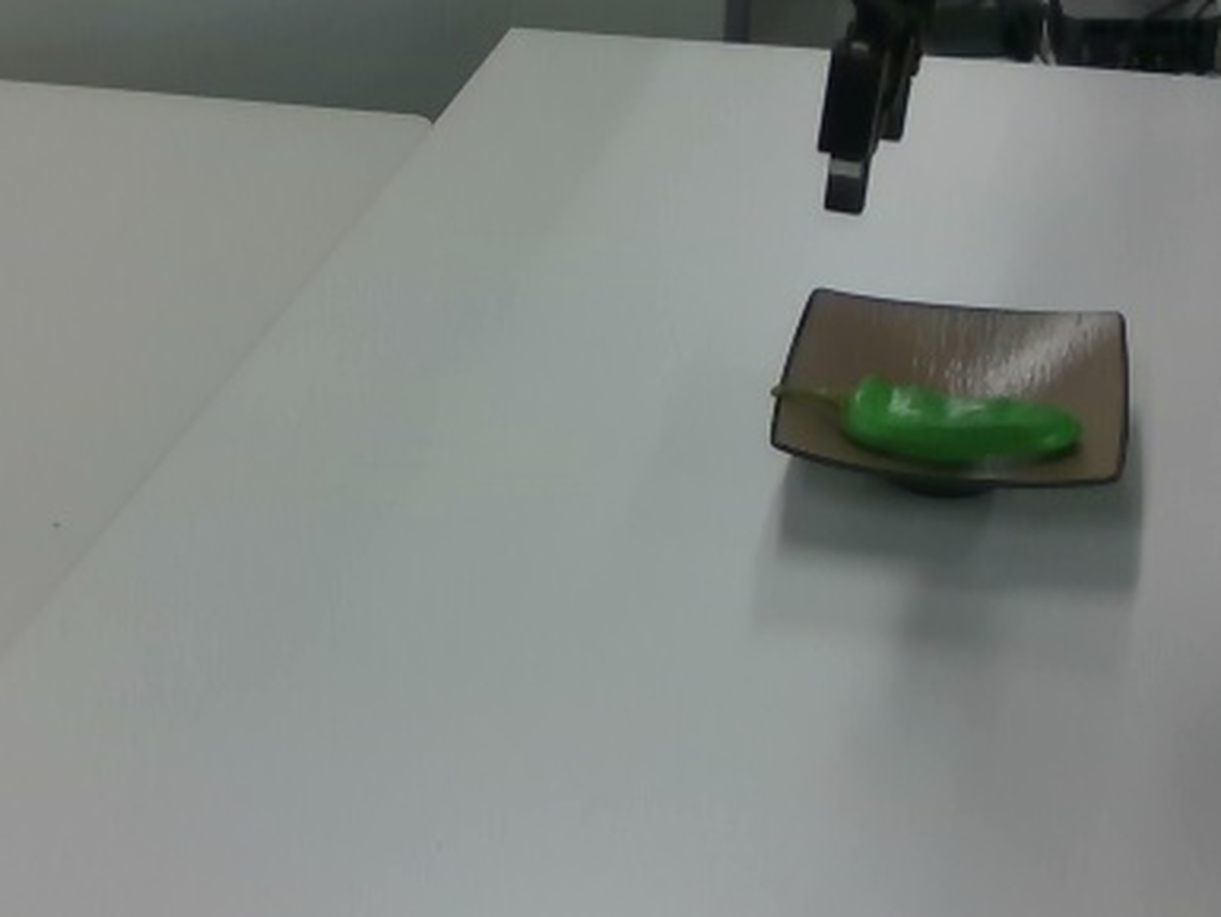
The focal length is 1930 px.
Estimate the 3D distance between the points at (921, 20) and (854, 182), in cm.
9.4
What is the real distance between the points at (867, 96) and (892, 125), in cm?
13.5
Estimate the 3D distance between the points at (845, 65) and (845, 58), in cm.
0.3
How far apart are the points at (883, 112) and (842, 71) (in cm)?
4.5
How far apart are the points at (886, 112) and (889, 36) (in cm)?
4.1
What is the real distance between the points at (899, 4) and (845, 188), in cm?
10.1
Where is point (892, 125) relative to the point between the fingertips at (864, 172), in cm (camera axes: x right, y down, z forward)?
2.2, -3.2, 2.3
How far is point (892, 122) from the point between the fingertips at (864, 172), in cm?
4.6
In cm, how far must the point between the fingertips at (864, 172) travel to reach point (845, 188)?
5.9
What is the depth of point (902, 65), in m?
1.031
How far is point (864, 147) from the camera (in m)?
1.016
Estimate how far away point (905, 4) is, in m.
1.002
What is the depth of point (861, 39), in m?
1.013
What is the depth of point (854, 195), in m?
1.055
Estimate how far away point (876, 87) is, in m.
0.998
